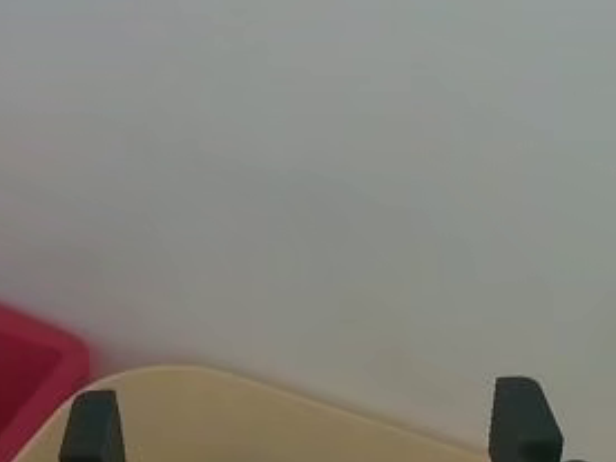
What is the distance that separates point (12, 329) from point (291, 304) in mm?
116

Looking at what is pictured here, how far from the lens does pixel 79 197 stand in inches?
13.19

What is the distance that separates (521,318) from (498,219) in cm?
3.9

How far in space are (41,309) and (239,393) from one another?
0.10m

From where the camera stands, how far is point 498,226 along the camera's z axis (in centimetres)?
29.1

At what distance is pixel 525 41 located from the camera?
0.26m

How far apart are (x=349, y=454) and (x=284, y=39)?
0.16 metres

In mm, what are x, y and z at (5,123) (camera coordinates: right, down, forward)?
(-115, -41, 329)

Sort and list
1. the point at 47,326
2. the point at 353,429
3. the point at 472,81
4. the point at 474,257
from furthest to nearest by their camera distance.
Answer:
the point at 47,326 → the point at 353,429 → the point at 474,257 → the point at 472,81

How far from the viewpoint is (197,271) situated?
0.34m

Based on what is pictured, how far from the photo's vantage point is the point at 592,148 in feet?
0.88

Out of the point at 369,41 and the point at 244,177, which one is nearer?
the point at 369,41

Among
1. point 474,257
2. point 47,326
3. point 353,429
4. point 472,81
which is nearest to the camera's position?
point 472,81

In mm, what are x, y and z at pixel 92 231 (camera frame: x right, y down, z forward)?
(-85, 0, 341)

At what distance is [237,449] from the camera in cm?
34.5

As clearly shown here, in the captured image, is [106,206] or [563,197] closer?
[563,197]

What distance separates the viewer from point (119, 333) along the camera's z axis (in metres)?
0.36

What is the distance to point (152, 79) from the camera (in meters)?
0.30

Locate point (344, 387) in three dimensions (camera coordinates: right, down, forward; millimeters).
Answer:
(14, 61, 341)

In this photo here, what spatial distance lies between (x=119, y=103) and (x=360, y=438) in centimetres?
15.2

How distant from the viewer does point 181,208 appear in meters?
0.33

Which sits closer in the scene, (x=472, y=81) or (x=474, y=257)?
(x=472, y=81)

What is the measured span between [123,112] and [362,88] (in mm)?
89
